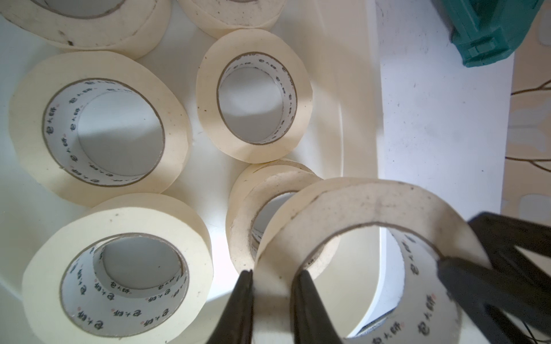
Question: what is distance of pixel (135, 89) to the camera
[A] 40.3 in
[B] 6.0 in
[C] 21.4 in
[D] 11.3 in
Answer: [B] 6.0 in

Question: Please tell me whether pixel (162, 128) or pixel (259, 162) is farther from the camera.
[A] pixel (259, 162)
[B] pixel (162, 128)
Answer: [A] pixel (259, 162)

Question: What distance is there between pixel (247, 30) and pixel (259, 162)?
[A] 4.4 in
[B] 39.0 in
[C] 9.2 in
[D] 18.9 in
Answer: [A] 4.4 in

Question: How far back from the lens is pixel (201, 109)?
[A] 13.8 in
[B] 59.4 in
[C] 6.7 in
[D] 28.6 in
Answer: [C] 6.7 in

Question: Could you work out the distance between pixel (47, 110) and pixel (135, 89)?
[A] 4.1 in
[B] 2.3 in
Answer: [B] 2.3 in

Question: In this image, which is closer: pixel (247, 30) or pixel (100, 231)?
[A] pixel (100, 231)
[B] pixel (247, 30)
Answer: [A] pixel (100, 231)

